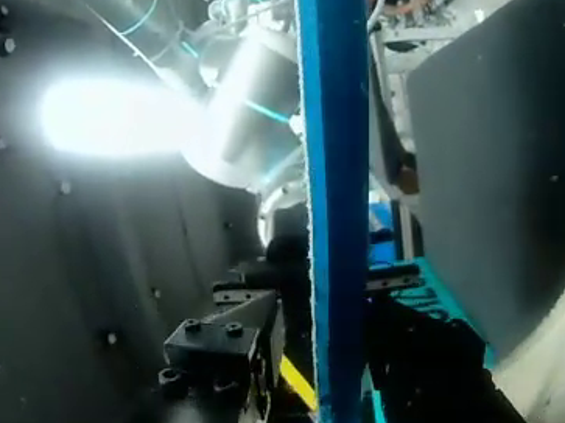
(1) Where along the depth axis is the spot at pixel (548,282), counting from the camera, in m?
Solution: About 0.20 meters
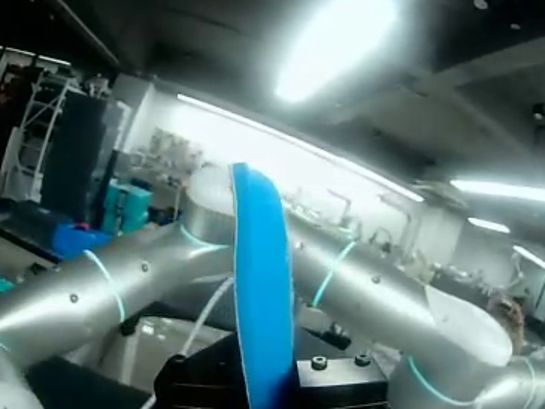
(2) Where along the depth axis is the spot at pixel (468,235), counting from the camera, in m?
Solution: About 5.31 meters
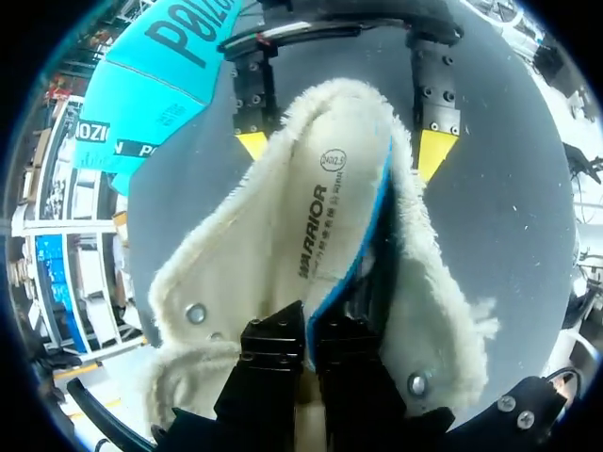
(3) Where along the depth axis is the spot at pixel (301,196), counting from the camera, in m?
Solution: About 0.10 meters
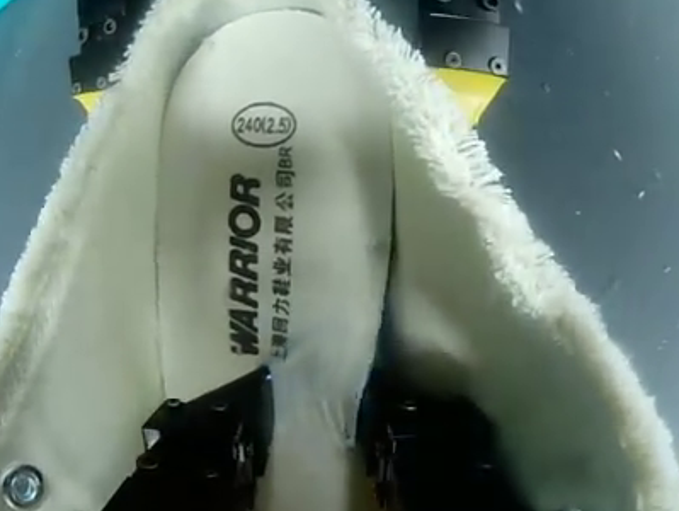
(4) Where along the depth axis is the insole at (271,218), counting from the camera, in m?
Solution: About 0.09 meters
